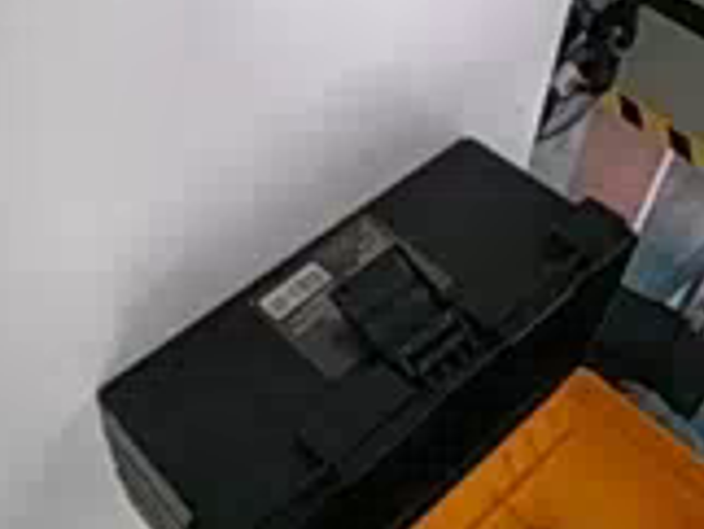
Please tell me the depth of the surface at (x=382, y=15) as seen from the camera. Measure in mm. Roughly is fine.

532 millimeters.

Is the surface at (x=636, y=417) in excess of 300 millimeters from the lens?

Yes.

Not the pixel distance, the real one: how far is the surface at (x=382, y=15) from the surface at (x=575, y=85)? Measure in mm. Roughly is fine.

2270 millimeters.

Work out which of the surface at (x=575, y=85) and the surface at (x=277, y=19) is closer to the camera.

The surface at (x=277, y=19).

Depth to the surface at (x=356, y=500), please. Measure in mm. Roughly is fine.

715 millimeters.

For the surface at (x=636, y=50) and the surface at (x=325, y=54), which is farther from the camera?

The surface at (x=636, y=50).

